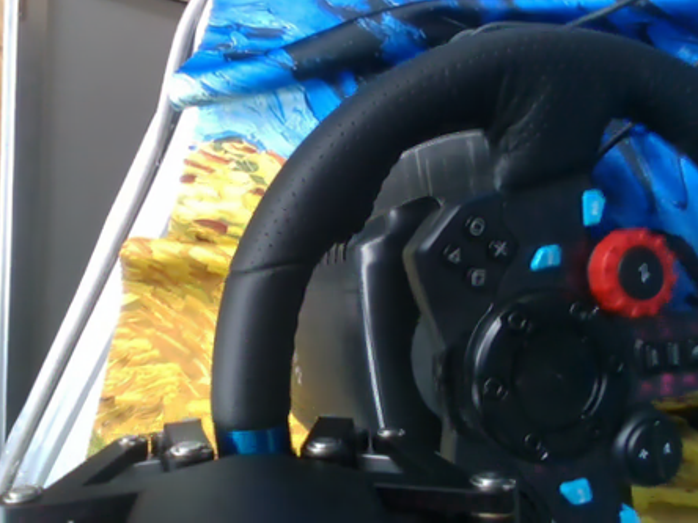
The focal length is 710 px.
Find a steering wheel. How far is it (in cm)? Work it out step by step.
Pixel: (555, 325)
Opposite edges: (476, 434), (557, 27)
Apparent size = √((557 − 476)² + (434 − 27)²) = 415 px
True size ≈ 15.8 cm
Distance from the camera = focal length × true size / apparent size = 710 × 15.8 / 415 = 27.0 cm
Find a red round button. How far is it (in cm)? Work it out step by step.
Pixel: (632, 277)
Opposite edges: (631, 230), (631, 318)
Apparent size = 318 − 230 = 88 px
True size ≈ 3.5 cm
Distance from the camera = focal length × true size / apparent size = 710 × 3.5 / 88 = 28.2 cm
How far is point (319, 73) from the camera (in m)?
0.485
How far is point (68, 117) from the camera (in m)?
0.826
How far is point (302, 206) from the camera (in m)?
0.243
